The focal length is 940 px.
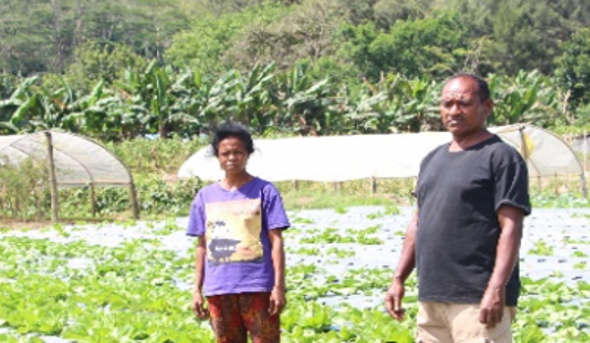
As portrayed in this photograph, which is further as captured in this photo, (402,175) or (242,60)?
(242,60)

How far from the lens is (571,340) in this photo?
509 centimetres

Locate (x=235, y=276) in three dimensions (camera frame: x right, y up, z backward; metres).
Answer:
(-0.28, -0.49, -4.38)

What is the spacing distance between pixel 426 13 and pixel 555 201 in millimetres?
33651

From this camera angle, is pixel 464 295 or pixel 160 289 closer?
pixel 464 295

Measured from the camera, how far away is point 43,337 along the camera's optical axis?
6.37 meters

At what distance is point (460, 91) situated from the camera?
3.41 metres

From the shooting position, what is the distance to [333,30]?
45412mm

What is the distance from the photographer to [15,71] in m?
64.2

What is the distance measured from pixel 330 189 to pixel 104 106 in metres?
7.27

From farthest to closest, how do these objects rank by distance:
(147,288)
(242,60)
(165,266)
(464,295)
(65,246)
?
(242,60) > (65,246) > (165,266) > (147,288) > (464,295)

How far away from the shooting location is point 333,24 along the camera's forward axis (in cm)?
4678

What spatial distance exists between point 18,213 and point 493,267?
717 inches

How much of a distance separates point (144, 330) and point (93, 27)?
66536 millimetres

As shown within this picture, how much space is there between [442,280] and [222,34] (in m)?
49.0

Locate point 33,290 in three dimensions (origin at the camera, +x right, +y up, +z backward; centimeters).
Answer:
(-224, -102, -790)

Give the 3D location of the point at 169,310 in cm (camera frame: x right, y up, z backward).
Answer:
(-94, -104, -695)

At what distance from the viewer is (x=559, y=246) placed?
10.7 meters

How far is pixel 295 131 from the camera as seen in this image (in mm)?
31807

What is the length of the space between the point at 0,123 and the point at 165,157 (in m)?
4.85

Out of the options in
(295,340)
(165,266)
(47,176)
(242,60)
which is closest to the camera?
(295,340)

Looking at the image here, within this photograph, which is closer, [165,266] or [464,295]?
[464,295]

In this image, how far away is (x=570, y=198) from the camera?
65.0ft
